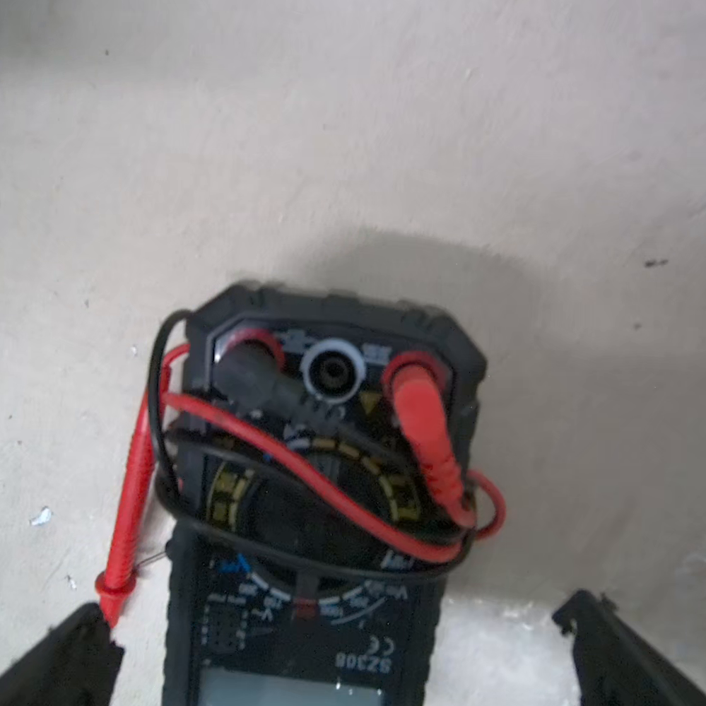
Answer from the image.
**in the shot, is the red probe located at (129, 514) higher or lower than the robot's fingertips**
higher

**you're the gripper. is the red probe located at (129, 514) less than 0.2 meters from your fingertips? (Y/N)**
Y

